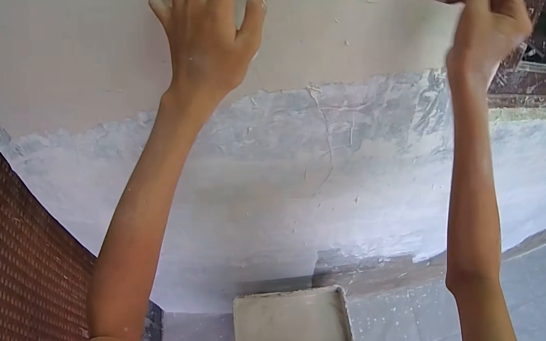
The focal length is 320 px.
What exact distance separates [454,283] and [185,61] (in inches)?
14.86

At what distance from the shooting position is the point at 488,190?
26.4 cm

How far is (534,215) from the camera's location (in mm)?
916

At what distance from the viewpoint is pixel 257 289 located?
110.2 cm

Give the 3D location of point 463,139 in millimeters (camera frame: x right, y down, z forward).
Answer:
(185, -25, 264)

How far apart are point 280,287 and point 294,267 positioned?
185mm

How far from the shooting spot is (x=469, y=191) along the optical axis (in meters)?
0.273

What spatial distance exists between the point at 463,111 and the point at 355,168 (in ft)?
0.964

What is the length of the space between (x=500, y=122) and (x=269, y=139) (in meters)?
0.421

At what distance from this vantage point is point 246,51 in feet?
0.834

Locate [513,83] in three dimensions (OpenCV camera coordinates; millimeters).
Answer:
(433, -143, 429)

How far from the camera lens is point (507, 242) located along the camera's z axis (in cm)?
111.0

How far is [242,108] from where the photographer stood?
419 millimetres

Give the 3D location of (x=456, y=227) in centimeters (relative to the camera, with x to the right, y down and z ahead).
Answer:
(19.9, 6.9, 30.0)

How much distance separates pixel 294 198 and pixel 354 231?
0.799 feet

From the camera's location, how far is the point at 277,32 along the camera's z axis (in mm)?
329

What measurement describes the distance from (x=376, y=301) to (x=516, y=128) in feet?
3.816

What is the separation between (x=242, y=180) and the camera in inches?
21.79
